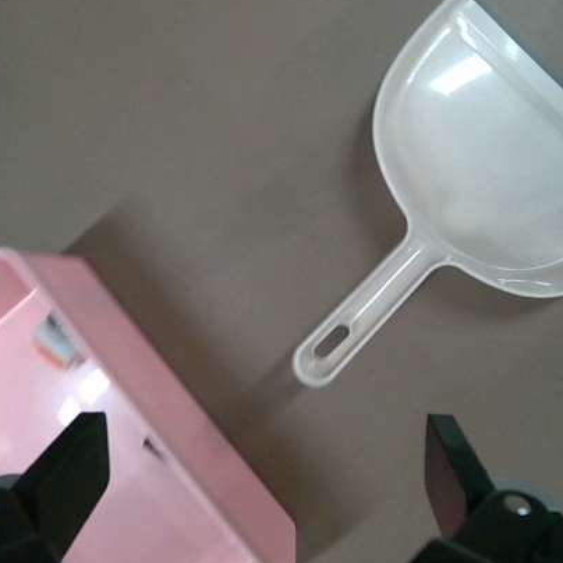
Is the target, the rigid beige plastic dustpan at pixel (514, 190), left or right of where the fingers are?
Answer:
right
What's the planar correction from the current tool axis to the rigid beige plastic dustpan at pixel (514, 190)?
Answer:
right by 17.8 centimeters, then up by 7.9 centimeters
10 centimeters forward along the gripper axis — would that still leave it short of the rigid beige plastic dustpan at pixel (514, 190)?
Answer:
yes
